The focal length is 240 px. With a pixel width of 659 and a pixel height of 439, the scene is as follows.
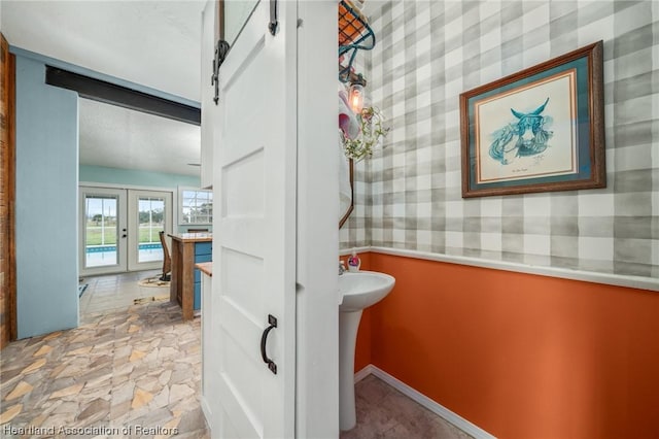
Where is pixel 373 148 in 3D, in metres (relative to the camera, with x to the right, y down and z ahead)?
(0.32, -0.52, 1.79)

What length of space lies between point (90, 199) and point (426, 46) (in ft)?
24.2

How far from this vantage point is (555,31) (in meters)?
1.14

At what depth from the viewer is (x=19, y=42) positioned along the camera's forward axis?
217 centimetres

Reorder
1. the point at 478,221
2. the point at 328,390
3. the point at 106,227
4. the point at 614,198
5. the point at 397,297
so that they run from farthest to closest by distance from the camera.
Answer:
the point at 106,227
the point at 397,297
the point at 478,221
the point at 614,198
the point at 328,390

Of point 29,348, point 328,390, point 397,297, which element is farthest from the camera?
point 29,348

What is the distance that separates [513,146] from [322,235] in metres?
1.23

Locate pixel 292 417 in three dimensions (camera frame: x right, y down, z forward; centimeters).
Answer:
(-9, 50, 61)

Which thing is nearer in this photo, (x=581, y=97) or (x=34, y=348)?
(x=581, y=97)

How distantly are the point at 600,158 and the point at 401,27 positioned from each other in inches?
57.8

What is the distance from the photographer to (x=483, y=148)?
1.37m

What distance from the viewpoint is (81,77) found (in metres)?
2.57

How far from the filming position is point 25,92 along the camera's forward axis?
233 centimetres

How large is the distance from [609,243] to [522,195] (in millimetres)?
367

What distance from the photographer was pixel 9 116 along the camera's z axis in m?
2.25

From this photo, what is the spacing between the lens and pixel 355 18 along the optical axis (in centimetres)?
121

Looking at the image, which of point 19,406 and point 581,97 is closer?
point 581,97

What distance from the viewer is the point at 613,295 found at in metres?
1.00

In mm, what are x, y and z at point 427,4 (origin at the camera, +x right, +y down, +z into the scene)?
(639, -1396, 1587)

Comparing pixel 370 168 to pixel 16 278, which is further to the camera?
pixel 16 278

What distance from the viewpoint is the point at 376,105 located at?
192 centimetres

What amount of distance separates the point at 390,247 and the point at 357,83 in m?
1.13

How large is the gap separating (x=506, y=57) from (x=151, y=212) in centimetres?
767
